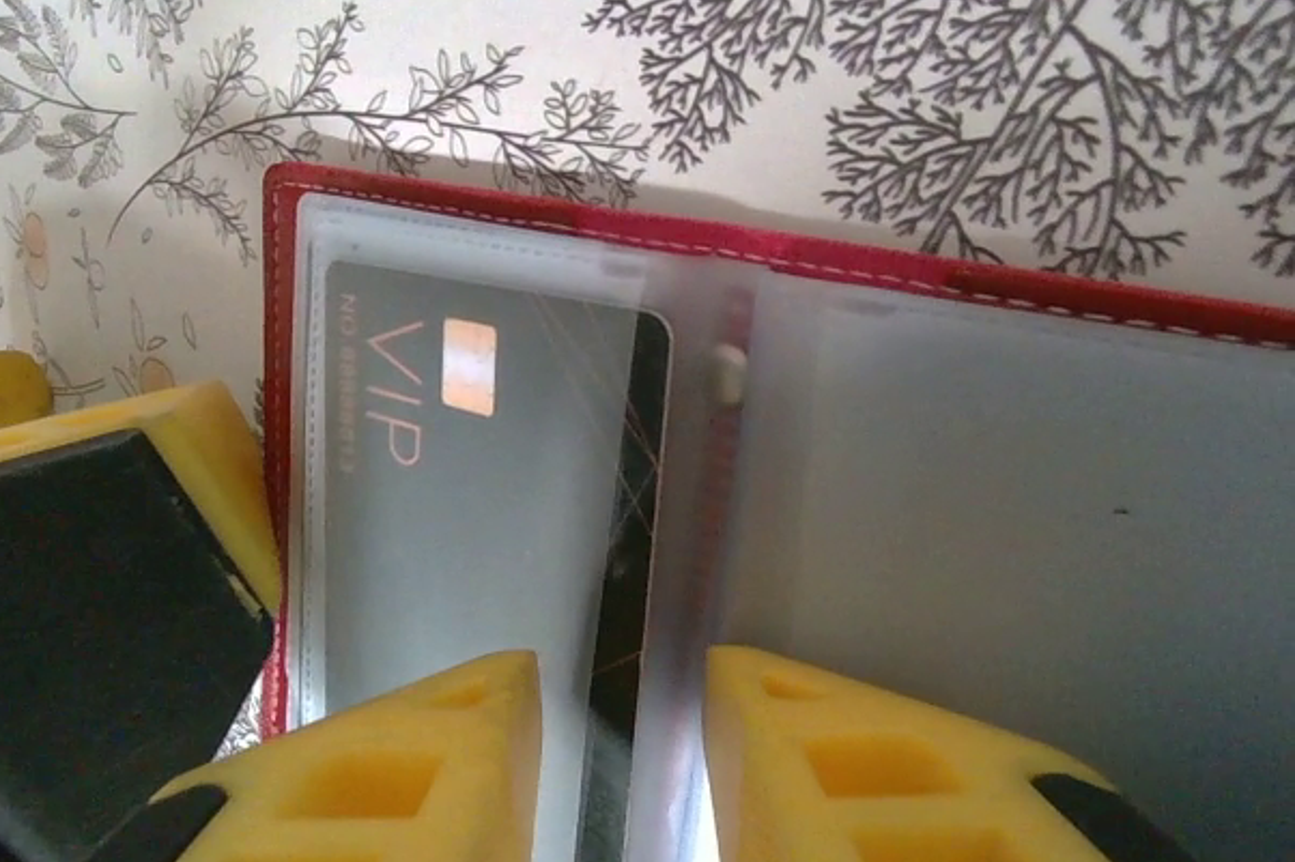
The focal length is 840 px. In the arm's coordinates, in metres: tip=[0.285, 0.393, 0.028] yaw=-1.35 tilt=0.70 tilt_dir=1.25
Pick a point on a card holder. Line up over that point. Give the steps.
Card holder: at (994, 540)
Spot straight below the gripper: (668, 655)
Gap right in the image ≈ 0.036 m
Gap up in the image ≈ 0.020 m
Image right, in the arm's axes = (cos(yaw), sin(yaw)) = (cos(-1.35), sin(-1.35)) = (0.219, -0.976)
Image up, in the arm's axes = (-sin(yaw), cos(yaw)) = (0.976, 0.219)
Move = gap right · image right + gap up · image up = 0.036 · (0.219, -0.976) + 0.020 · (0.976, 0.219) = (0.027, -0.031) m
New position = tip + move = (0.285, 0.393) + (0.027, -0.031) = (0.312, 0.362) m
Length of the move = √(0.027² + (-0.031)²) = 0.041 m
Lined up already (within 0.02 m)? 0.041 ≥ 0.02, so no
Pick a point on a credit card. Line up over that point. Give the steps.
Credit card: at (478, 497)
Spot straight below the gripper: (668, 655)
Gap right in the image ≈ -0.029 m
Gap up in the image ≈ 0.016 m
Image right, in the arm's axes = (cos(yaw), sin(yaw)) = (cos(-1.35), sin(-1.35)) = (0.219, -0.976)
Image up, in the arm's axes = (-sin(yaw), cos(yaw)) = (0.976, 0.219)
Move = gap right · image right + gap up · image up = -0.029 · (0.219, -0.976) + 0.016 · (0.976, 0.219) = (0.009, 0.032) m
New position = tip + move = (0.285, 0.393) + (0.009, 0.032) = (0.294, 0.425) m
Length of the move = √(0.009² + 0.032²) = 0.033 m
Lined up already (within 0.02 m)? 0.033 ≥ 0.02, so no
